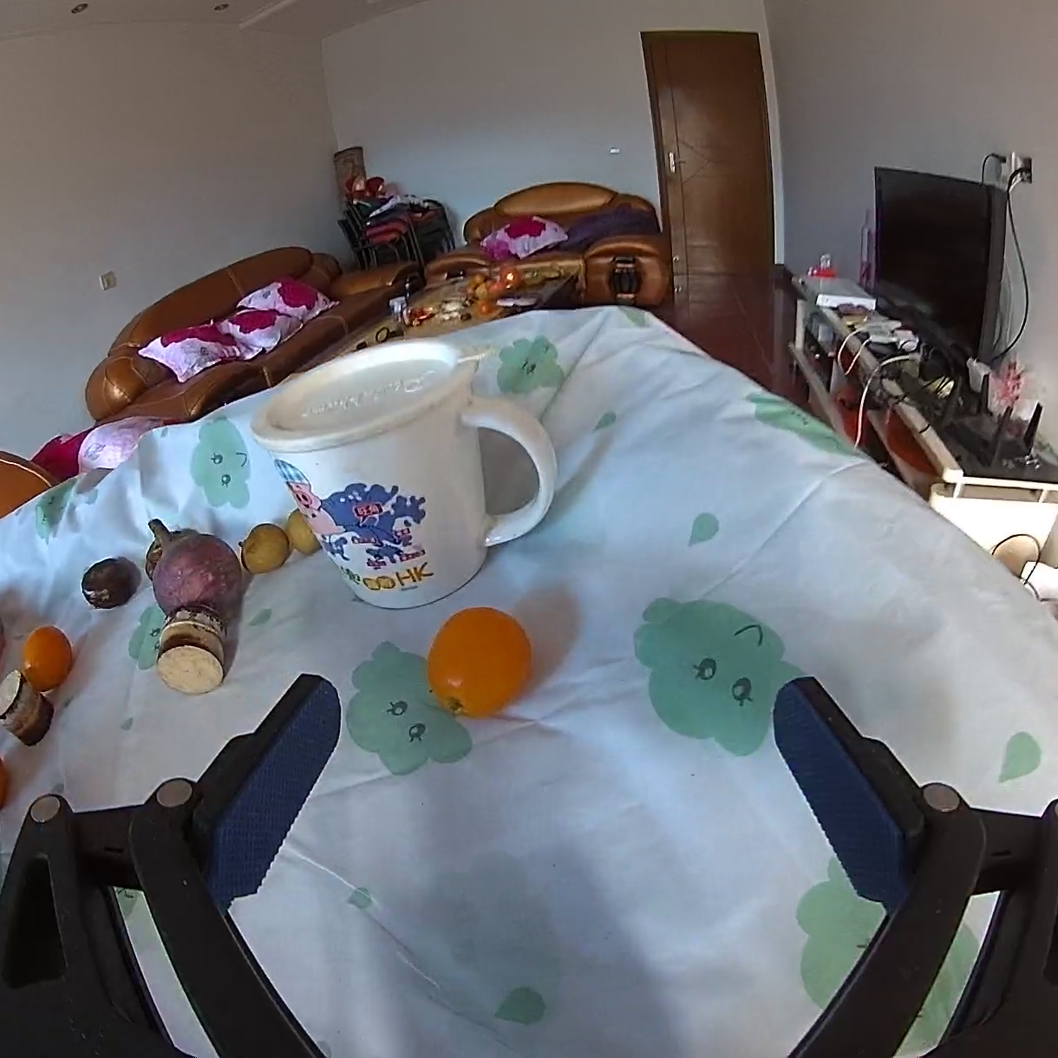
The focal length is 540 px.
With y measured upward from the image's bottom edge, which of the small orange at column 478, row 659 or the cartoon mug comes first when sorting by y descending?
the cartoon mug
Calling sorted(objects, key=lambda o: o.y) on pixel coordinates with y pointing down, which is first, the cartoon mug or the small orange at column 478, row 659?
the cartoon mug
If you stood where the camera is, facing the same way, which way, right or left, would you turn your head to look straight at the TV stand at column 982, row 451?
right
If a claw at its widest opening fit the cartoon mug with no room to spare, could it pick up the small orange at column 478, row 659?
yes
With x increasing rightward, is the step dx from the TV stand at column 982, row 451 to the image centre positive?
no
